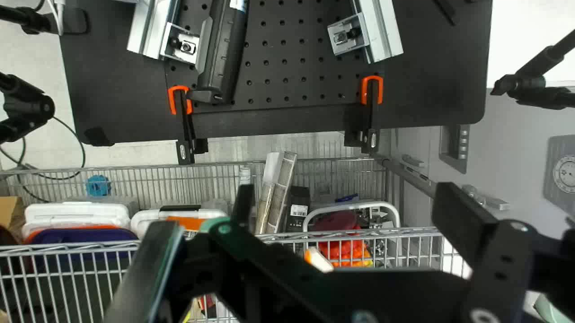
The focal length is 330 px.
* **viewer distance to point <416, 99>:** 52.2 cm
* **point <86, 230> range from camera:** 99.0 cm
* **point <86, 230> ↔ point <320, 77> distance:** 88.1 cm
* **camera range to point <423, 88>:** 51.8 cm
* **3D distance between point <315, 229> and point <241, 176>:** 30.7 cm
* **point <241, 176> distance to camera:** 112.3 cm
